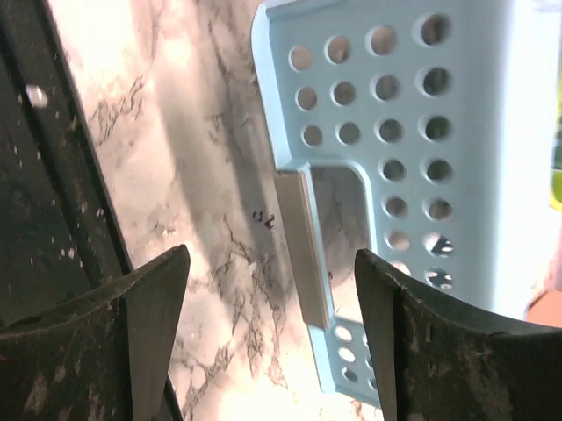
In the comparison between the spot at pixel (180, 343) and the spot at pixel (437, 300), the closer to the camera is the spot at pixel (437, 300).
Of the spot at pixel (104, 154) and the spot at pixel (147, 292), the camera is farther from the spot at pixel (104, 154).
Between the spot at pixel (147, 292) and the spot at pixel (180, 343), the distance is 13 cm.
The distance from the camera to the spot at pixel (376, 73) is 14 cm.
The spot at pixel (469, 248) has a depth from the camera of 15 cm.
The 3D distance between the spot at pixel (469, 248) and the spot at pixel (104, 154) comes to 18 cm.
